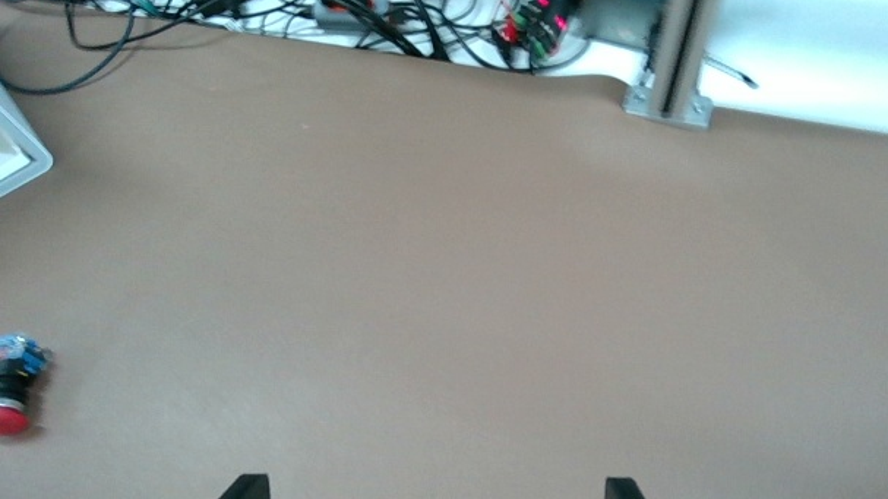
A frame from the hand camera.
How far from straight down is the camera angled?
approximately 34 deg
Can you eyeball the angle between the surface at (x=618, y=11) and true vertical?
approximately 9 deg
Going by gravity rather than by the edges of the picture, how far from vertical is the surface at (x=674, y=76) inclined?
approximately 5 deg
